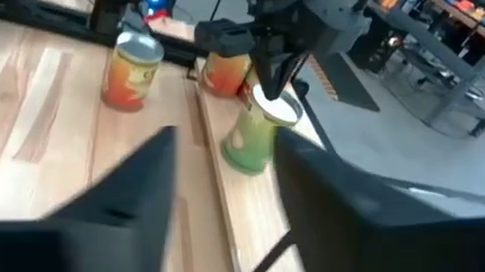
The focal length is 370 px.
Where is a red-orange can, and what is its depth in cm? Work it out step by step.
Pixel: (225, 70)
Opposite edges: (202, 73), (244, 76)
Size in the image = sqrt((244 - 202)**2 + (76 - 73)**2) = 42 px
Real size ~ 6.6 cm
Distance from the camera = focal length * real size / size in the image = 370 * 6.6 / 42 = 58.1 cm
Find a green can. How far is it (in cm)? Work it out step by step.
Pixel: (266, 114)
Opposite edges: (239, 169), (282, 92)
Size in the image = sqrt((282 - 239)**2 + (169 - 92)**2) = 88 px
Real size ~ 11.1 cm
Distance from the camera = focal length * real size / size in the image = 370 * 11.1 / 88 = 46.7 cm
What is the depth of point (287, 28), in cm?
35.9
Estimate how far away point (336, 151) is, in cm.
211.8
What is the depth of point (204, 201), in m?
0.466
